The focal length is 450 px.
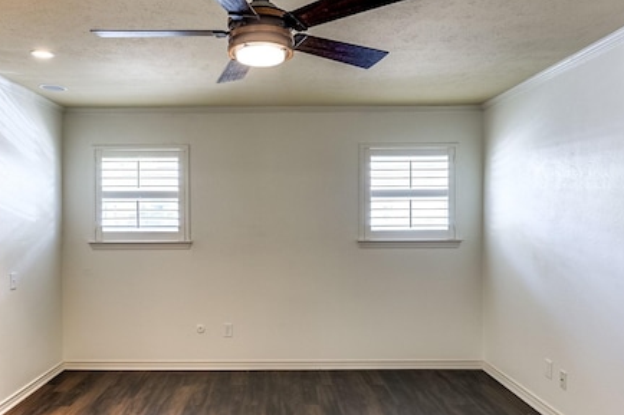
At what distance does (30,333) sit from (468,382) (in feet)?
12.5

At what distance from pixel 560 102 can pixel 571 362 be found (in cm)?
178

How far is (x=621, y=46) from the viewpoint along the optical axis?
2724 mm

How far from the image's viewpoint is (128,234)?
414 centimetres

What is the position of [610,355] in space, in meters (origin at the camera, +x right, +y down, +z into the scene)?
(1.75, 0.88, 2.74)

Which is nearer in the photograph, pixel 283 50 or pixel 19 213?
pixel 283 50

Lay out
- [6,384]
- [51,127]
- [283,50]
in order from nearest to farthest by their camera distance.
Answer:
1. [283,50]
2. [6,384]
3. [51,127]

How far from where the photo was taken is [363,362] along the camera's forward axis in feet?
14.0

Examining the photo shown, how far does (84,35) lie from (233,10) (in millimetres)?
1285

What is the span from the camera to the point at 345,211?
4.31 metres

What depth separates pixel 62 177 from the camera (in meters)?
4.11

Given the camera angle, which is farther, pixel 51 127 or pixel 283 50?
pixel 51 127

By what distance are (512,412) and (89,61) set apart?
3.89 metres

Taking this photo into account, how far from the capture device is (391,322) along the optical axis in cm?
431

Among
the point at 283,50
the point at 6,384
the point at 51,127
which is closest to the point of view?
the point at 283,50

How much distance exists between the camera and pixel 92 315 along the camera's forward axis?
4.10 metres

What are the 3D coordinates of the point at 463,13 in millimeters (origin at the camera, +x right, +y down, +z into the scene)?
(762, -983, 2395)

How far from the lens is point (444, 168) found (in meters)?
4.42

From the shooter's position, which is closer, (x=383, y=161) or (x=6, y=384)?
(x=6, y=384)

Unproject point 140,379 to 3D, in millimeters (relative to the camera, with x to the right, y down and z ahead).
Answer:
(-1561, 1566, 3871)

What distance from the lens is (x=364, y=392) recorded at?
12.1ft

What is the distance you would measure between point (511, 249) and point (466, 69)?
61.9 inches

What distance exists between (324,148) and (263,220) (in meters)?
0.90
